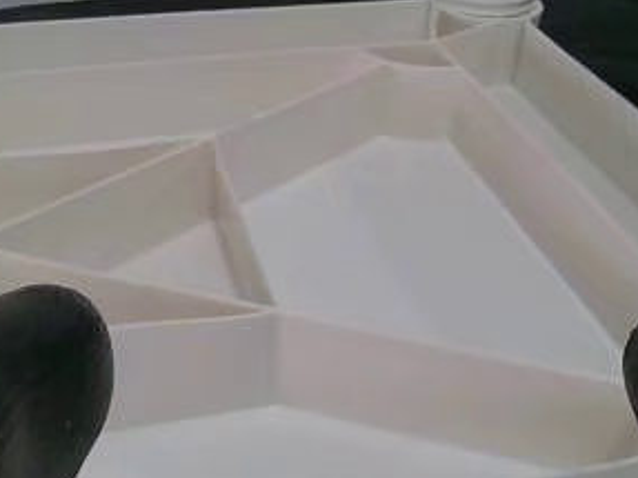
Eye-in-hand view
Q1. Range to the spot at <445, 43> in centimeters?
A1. 39.2

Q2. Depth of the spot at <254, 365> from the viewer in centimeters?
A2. 23.2

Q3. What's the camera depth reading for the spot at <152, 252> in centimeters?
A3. 29.3

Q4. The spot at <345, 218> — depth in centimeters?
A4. 32.1

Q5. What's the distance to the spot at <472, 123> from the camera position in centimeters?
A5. 35.4

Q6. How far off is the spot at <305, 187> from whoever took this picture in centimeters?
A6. 33.8

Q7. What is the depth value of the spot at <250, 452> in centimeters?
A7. 22.2

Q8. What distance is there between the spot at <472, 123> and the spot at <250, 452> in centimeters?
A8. 18.0

